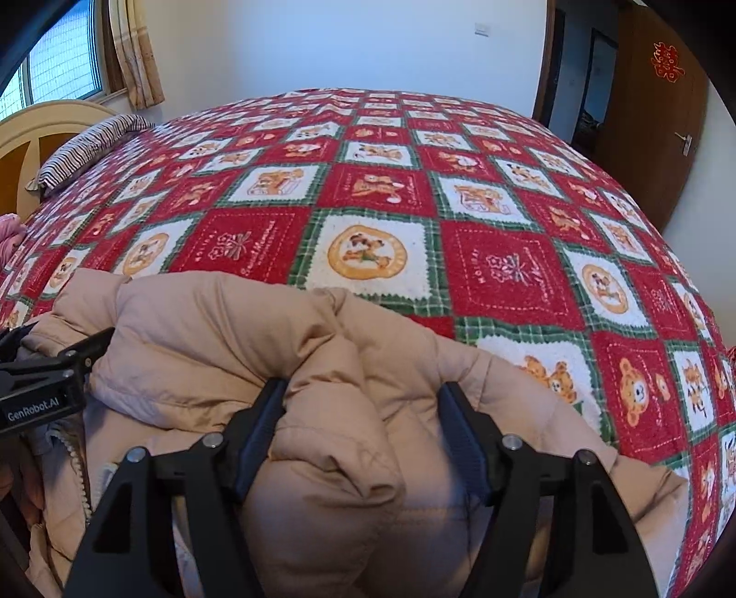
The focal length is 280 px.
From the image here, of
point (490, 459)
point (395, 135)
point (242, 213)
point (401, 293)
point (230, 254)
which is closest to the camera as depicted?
point (490, 459)

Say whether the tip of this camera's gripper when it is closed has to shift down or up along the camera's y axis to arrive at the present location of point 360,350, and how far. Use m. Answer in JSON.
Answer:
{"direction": "up", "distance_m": 0.023}

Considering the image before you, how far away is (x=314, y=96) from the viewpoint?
648mm

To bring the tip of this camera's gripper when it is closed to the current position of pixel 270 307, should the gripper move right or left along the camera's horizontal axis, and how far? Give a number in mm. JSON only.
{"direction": "left", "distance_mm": 36}

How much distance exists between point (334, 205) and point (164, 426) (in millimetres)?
185

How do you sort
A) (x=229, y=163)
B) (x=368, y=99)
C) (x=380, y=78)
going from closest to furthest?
(x=229, y=163), (x=368, y=99), (x=380, y=78)

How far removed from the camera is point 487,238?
0.185 m

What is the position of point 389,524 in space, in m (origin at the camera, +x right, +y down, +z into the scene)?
(0.009, 0.064, 0.067)

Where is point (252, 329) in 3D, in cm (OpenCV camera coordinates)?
(-4.1, 0.6, 10.2)

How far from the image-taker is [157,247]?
18.6cm

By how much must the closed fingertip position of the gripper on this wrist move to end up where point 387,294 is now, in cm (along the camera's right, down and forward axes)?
(1.4, -4.7, 2.3)

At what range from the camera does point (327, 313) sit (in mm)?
108

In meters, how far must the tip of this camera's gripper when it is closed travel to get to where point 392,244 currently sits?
0.096

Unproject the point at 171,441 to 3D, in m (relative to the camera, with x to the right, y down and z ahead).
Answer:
(-0.073, 0.050, 0.084)

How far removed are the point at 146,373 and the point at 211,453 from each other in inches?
2.22

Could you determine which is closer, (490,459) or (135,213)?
(490,459)

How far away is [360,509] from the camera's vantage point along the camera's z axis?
0.064m

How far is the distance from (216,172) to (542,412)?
36.9 centimetres

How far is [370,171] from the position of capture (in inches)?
9.79

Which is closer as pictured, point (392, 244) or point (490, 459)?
point (490, 459)

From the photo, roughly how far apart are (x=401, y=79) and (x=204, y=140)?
1.467 meters

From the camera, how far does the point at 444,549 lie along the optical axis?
0.214 ft

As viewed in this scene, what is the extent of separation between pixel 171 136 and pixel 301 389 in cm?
79.7

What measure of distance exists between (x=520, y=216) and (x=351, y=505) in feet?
0.799

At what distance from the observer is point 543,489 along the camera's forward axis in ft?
0.184

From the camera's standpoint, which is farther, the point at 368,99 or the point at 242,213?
the point at 368,99

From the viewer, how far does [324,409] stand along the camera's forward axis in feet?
0.269
